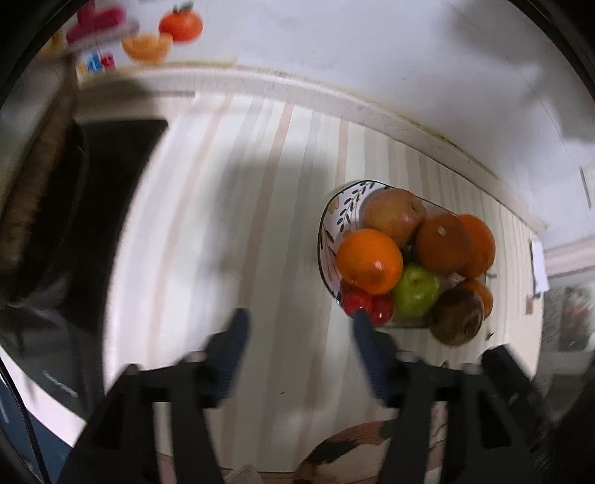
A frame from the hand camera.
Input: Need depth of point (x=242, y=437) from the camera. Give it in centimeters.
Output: 18.8
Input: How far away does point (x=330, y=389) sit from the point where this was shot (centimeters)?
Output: 22.0
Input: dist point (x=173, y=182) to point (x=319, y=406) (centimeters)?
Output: 30.2
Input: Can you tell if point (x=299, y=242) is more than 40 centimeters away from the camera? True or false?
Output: False
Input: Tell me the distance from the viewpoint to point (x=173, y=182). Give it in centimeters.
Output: 22.3
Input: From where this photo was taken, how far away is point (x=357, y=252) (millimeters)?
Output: 191
